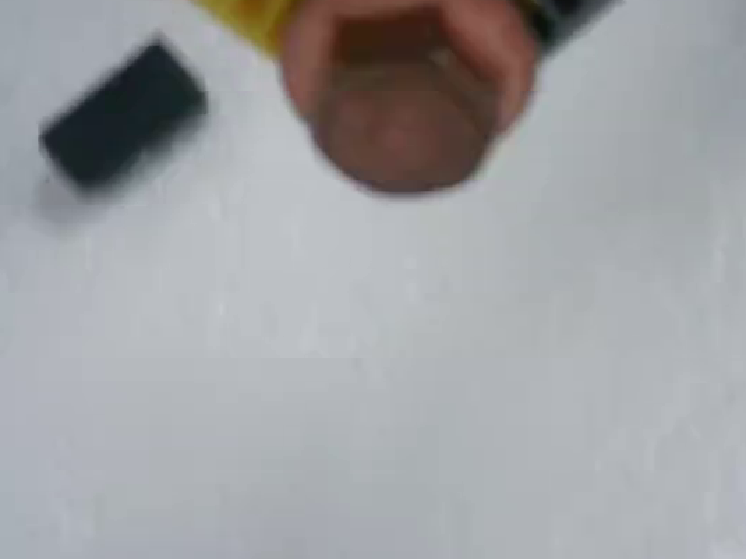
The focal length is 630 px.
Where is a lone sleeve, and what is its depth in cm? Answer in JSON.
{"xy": [123, 115], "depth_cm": 26.0}
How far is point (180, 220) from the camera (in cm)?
27.8
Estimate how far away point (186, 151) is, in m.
0.280
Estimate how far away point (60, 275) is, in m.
0.268
